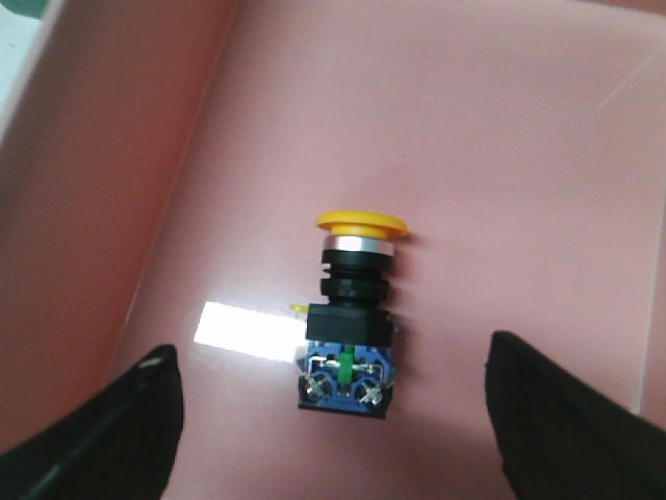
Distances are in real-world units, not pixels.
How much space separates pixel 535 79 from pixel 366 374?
0.530 feet

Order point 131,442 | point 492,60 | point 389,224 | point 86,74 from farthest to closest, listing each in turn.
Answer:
point 492,60 → point 389,224 → point 86,74 → point 131,442

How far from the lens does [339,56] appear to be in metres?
0.26

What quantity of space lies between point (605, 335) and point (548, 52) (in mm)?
135

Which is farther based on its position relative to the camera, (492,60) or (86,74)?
(492,60)

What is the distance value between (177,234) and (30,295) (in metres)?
0.08

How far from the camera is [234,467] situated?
0.21 meters

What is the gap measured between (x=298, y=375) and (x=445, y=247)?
0.09 meters

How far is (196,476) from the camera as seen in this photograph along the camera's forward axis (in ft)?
0.69

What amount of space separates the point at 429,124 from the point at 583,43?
0.282 feet

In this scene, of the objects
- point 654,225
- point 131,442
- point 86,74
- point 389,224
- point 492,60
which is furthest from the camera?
point 492,60

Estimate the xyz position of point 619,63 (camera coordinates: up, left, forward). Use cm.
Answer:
(8.3, -13.9, 24.7)

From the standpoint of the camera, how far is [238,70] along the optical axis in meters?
0.26

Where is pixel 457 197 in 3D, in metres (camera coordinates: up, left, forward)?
(0.018, -0.058, 0.234)

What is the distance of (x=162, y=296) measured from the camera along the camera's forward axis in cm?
23.0

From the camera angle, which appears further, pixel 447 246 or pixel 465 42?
pixel 465 42

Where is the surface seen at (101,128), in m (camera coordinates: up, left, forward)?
(0.039, 0.081, 0.184)

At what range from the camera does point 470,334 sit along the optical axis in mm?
219

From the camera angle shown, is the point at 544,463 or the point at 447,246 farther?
the point at 447,246

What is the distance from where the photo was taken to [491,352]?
111mm

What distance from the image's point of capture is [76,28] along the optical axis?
0.16 m

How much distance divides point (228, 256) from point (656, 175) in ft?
0.64

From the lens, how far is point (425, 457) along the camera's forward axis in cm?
20.9
